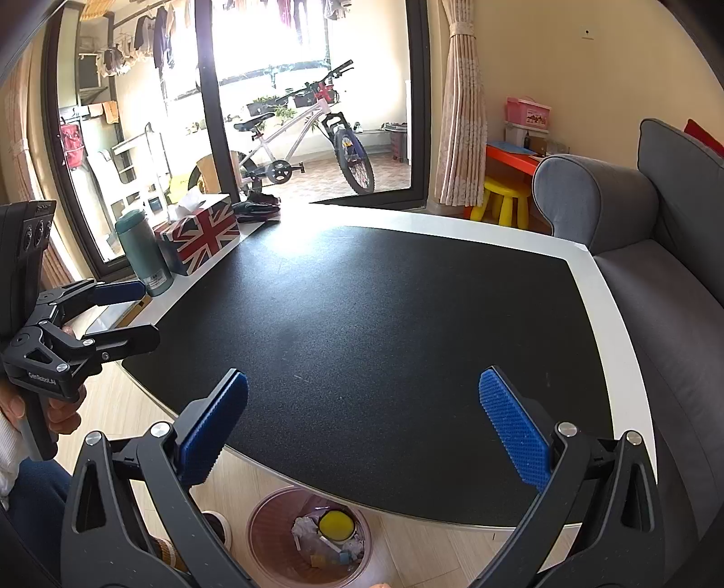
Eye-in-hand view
Is the gap between the camera and the surface at [549, 111] smaller than 20 inches?
(A) No (B) Yes
(A)
Judging from the image, how far is the surface at [469, 351] from the surface at [163, 363]?
(A) 15 inches (B) 9 inches
(A)
distance from the surface at [311, 245] to the surface at [549, 111]?
(A) 111 inches (B) 61 inches
(B)
Is the gap between the camera and the surface at [295, 148] smaller than 100 inches?
(A) Yes (B) No
(A)
is the surface at [469, 351] more distant from the lens than the surface at [311, 245]
(A) No (B) Yes
(A)
